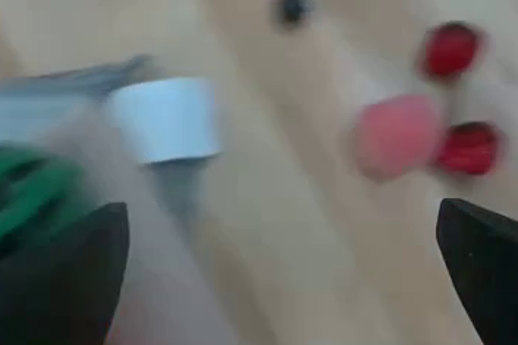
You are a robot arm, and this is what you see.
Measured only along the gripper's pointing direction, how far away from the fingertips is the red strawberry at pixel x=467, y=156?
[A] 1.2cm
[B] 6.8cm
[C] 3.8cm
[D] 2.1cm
[B]
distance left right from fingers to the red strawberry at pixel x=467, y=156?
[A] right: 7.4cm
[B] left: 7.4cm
[A]
